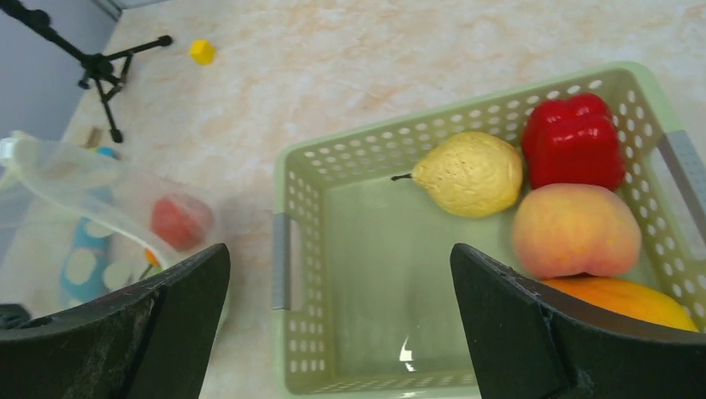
1. Compare the depth of the worktop @ (372, 68) and the orange fruit @ (624, 302). Which is farther? Reply in plain English.
The worktop.
2. i need the depth for pixel (302, 381)
Reply in plain English.
Depth: 27.4 centimeters.
3. Of the two, pixel (618, 13) and the basket @ (283, 206), which one is farther back? Reply in plain English.
Looks like pixel (618, 13).
